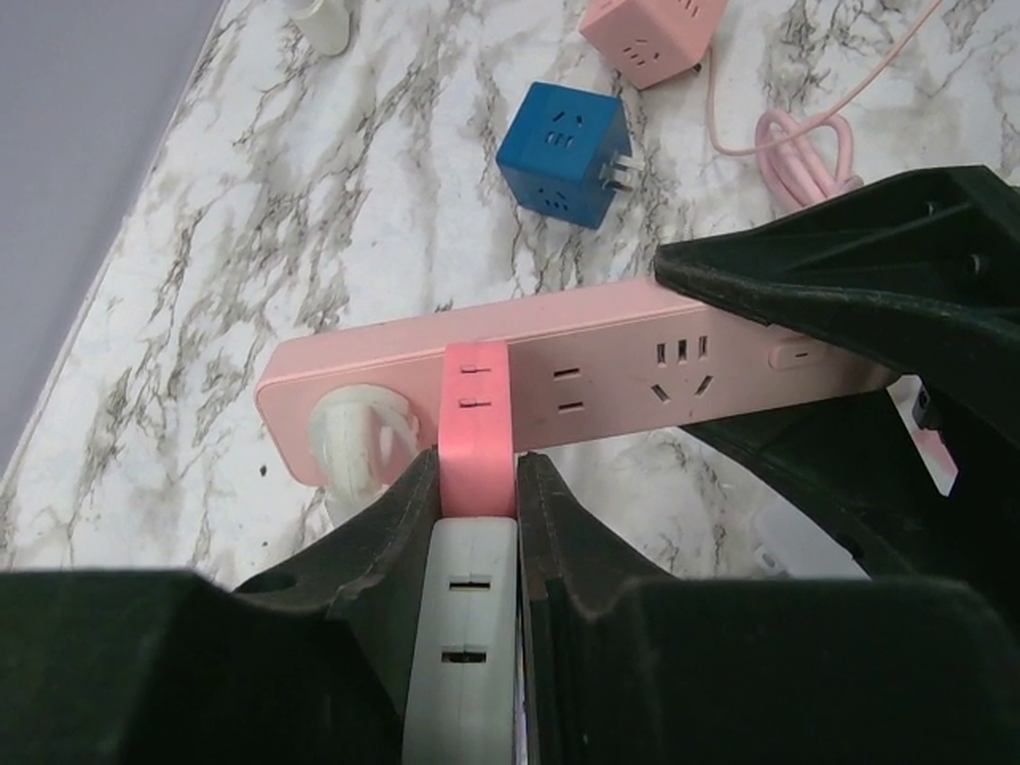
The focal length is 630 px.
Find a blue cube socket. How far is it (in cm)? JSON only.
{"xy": [564, 142], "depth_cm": 36.2}
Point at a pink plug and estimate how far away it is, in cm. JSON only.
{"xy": [654, 40], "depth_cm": 37.5}
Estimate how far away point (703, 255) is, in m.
0.18
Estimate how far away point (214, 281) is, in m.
0.49
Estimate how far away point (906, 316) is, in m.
0.13
